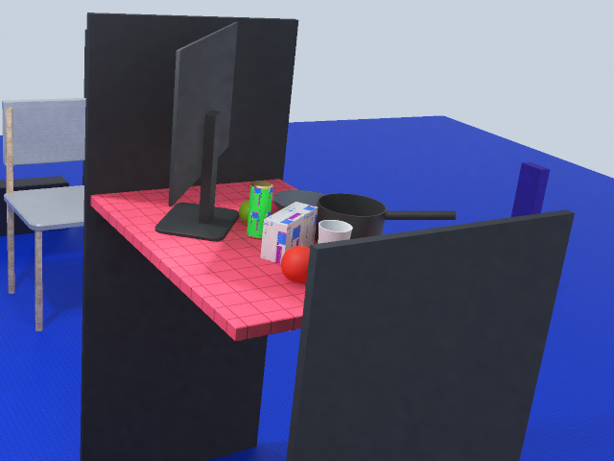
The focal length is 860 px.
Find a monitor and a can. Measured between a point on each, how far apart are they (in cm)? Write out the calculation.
Monitor: at (200, 134), depth ≈ 201.3 cm
Can: at (259, 207), depth ≈ 204.7 cm
Offset in the image plane ≈ 21.6 cm
Depth offset = 204.7 − 201.3 = 3.4 cm
Distance = √(offset in the image plane² + depth offset²) = √(21.6² + 3.4²) = 21.9 cm
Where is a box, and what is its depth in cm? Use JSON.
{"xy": [288, 230], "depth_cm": 192.7}
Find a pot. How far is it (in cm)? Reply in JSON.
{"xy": [367, 208], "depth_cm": 217.4}
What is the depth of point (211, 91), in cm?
205.5
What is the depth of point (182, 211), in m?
2.177
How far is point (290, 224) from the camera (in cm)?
192.8
